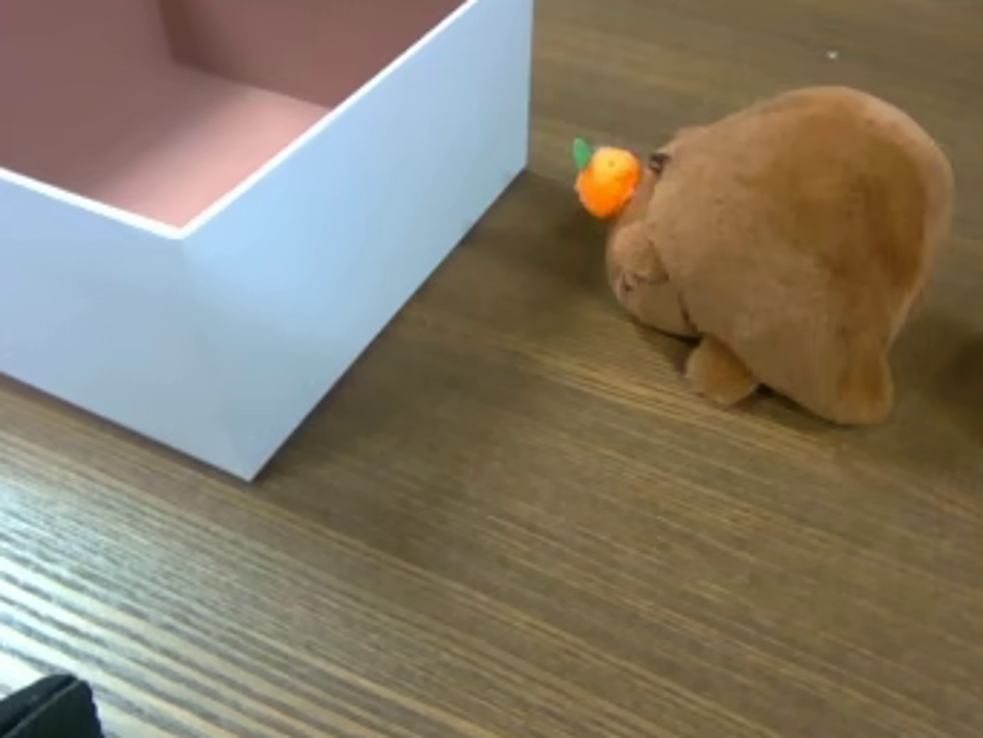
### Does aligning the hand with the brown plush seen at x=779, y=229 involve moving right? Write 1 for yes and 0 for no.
1

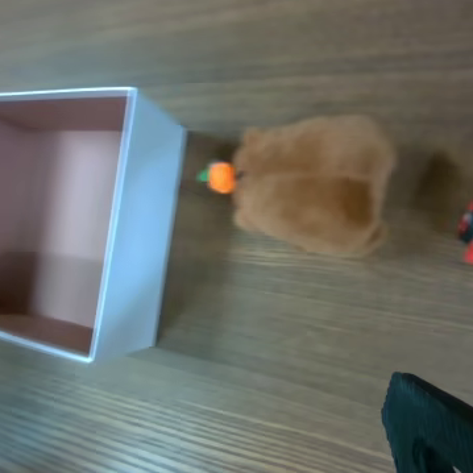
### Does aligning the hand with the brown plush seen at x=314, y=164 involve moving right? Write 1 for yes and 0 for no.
1

